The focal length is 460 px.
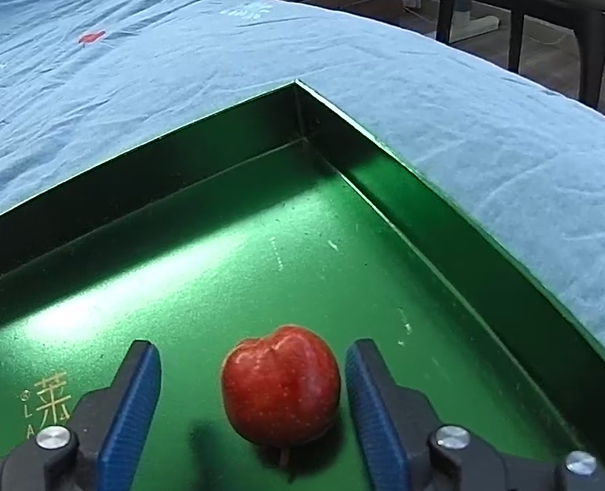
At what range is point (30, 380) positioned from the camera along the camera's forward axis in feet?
0.484

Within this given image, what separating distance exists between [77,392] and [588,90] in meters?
0.905

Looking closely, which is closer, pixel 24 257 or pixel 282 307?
pixel 282 307

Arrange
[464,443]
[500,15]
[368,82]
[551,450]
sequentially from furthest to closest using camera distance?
1. [500,15]
2. [368,82]
3. [551,450]
4. [464,443]

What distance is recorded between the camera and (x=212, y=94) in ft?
0.933

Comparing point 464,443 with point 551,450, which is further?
point 551,450

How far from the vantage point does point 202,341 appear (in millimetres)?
152

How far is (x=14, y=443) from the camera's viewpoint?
0.128m

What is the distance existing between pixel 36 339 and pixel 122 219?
71 mm

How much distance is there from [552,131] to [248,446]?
19.7 cm

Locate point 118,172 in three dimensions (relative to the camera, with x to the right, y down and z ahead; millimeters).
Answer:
(-83, -33, 192)

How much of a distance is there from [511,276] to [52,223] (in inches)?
7.48

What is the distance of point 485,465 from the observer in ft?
0.233

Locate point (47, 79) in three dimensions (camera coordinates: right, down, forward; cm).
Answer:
(-27.0, -17.9, 40.8)

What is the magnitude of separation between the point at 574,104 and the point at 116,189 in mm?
271

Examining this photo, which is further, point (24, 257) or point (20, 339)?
point (24, 257)

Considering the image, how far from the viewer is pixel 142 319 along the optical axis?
0.163 m

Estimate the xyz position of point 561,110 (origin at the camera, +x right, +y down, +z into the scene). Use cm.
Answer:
(15.5, -7.7, 22.8)

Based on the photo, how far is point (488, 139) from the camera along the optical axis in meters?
0.192

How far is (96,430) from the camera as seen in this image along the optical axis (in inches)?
3.09

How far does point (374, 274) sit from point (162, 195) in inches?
4.28

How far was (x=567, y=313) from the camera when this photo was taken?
10.2 cm

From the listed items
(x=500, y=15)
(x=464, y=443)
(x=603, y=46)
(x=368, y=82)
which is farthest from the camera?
(x=500, y=15)
